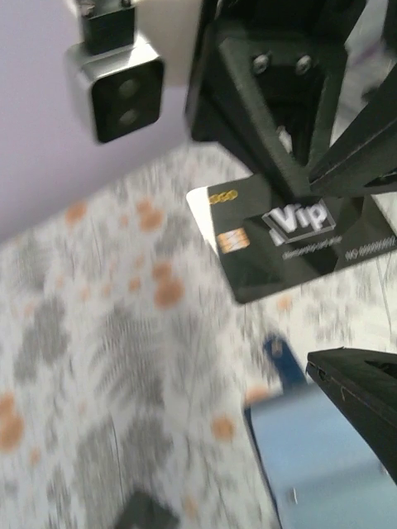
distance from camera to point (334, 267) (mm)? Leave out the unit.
149
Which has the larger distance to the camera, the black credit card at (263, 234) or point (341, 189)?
black credit card at (263, 234)
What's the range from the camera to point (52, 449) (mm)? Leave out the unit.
362
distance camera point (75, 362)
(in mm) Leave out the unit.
423
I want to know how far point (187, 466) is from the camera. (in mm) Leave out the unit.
303
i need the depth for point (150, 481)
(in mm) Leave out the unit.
307
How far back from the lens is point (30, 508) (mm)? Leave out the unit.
331
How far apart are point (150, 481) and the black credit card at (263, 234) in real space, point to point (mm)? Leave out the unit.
266
